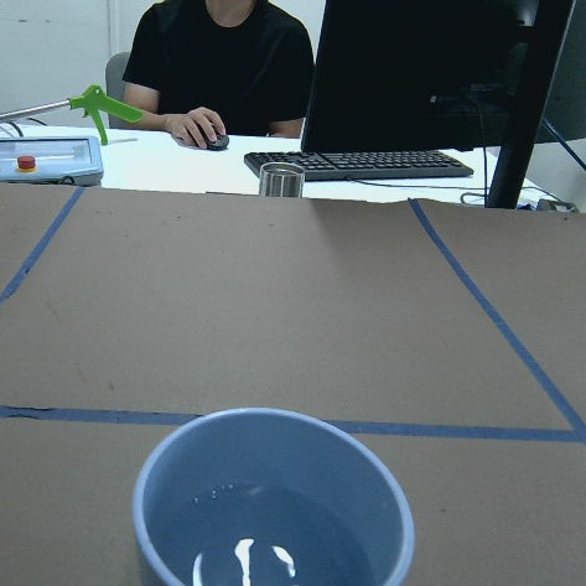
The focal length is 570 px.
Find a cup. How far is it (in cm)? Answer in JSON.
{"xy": [259, 501], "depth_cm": 20.8}
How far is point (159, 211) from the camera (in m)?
0.638
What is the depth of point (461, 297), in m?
0.499
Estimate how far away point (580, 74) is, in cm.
82.7
